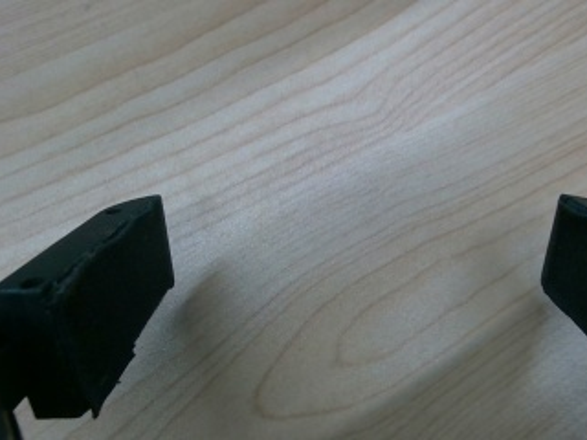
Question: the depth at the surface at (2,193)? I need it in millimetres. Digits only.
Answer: 123

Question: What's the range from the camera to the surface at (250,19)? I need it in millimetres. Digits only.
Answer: 141

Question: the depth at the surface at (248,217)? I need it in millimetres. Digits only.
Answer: 113

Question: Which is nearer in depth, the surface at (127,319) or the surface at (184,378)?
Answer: surface at (127,319)

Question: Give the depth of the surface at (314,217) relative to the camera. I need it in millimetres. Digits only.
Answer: 111

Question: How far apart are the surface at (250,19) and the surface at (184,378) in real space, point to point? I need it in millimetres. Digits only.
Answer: 117

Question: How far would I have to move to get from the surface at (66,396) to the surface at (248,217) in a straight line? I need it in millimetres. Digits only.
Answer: 61

